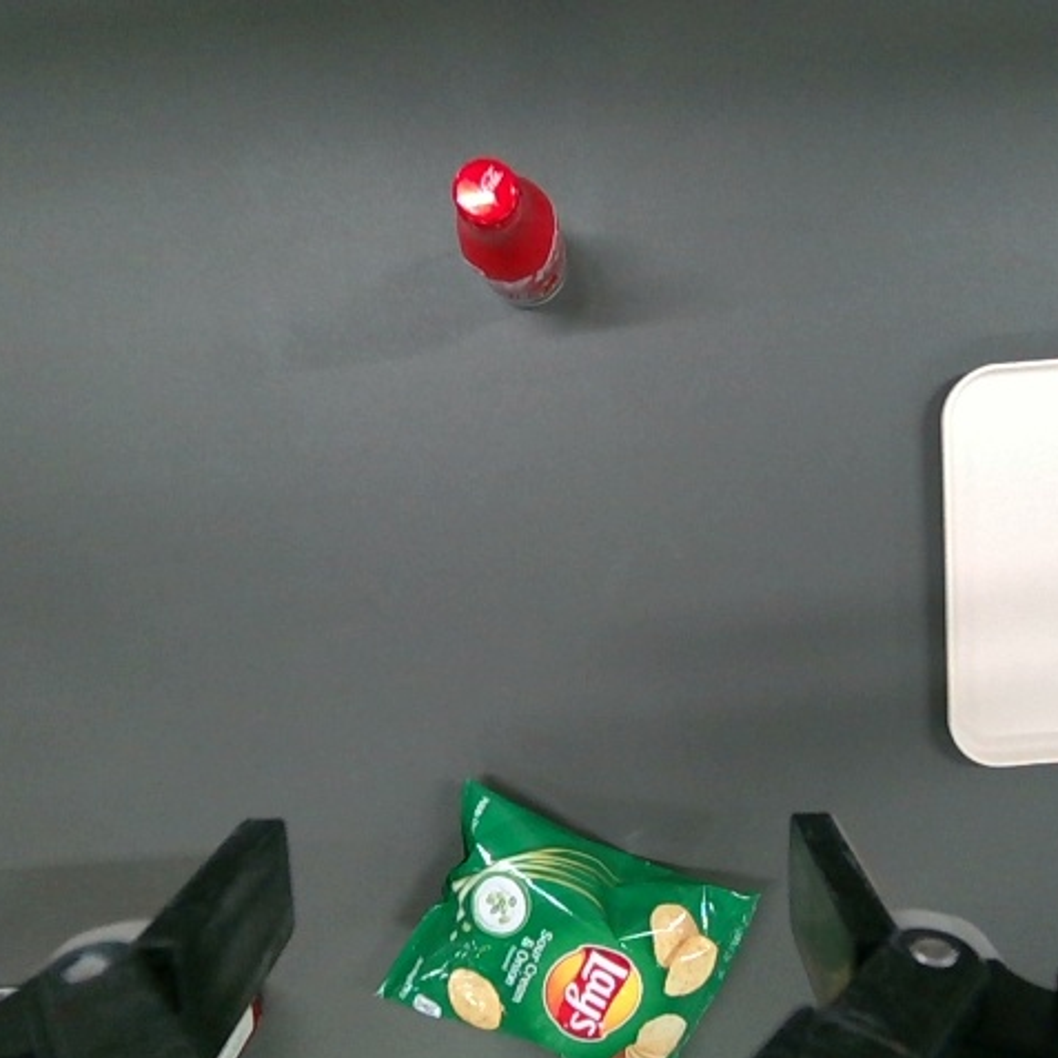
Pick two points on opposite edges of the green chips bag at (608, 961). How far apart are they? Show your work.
True size ≈ 17.7 cm
Edges: (445, 896), (709, 1002)
Size in pixels = √((709 - 445)² + (1002 - 896)²) = 284 px
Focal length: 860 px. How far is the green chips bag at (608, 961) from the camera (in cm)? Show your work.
Depth = focal length · true size / size in pixels = 860 · 17.7 / 284 = 53.6 cm
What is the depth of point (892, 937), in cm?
10.8
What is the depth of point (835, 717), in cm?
58.4
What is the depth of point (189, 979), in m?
0.11
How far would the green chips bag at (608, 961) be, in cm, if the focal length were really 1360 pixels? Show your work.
Depth = focal length · true size / size in pixels = 1360 · 17.7 / 284 = 84.8 cm
